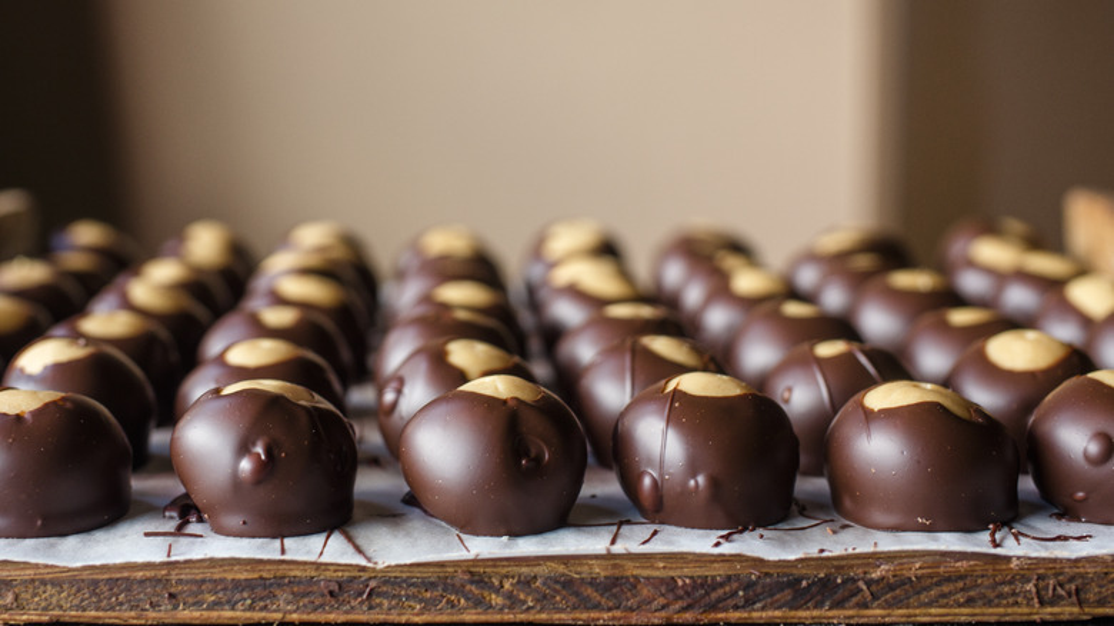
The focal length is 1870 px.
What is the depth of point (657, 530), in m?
0.304
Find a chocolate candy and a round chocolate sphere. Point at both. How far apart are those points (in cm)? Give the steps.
Chocolate candy: pixel (706, 453), depth ≈ 30.3 cm
Round chocolate sphere: pixel (920, 460), depth ≈ 29.9 cm
Gap in the image plane ≈ 3.4 cm
Depth gap = 30.3 - 29.9 = 0.4 cm
Straight-line distance = √(gap in the image plane² + depth gap²) = √(3.4² + 0.4²) = 3.4 cm
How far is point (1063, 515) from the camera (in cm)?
30.9
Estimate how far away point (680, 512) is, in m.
0.303
